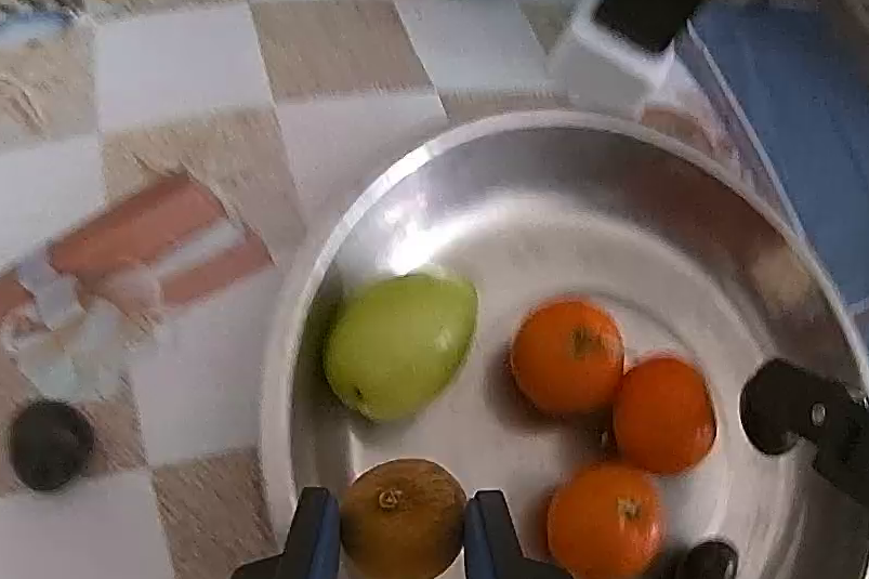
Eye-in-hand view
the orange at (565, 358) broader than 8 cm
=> No
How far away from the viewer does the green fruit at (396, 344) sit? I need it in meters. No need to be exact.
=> 0.18 m
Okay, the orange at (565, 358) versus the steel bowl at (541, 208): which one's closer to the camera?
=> The orange
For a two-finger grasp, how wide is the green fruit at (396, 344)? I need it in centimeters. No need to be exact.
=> 4 cm
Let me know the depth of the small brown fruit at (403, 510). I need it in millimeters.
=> 123 mm
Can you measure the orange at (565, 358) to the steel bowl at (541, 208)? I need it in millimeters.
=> 73 mm
